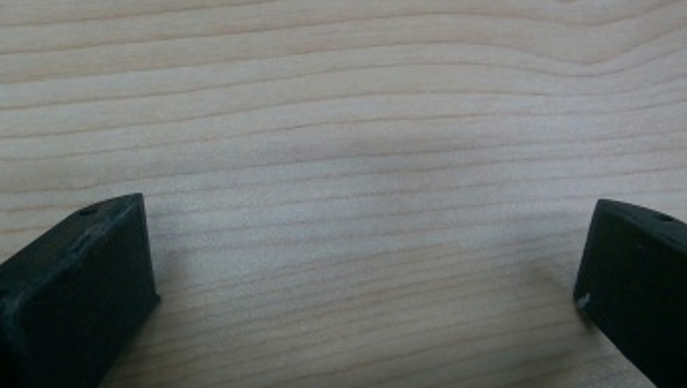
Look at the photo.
What is the distance between the camera and the surface at (x=21, y=128)? 0.110 metres
Depth reading at the surface at (x=147, y=157)? 0.108 metres
depth from camera for the surface at (x=289, y=281) 0.097 metres
How far away from the viewer does the surface at (x=352, y=159) sit? 0.111 metres
How far does the camera sit from the surface at (x=303, y=317)? 0.094 metres
Let me know the depth of the surface at (x=181, y=25). 0.127 metres
does the camera sit more than 0.069 metres from the surface at (x=663, y=187)
Return a boolean. True
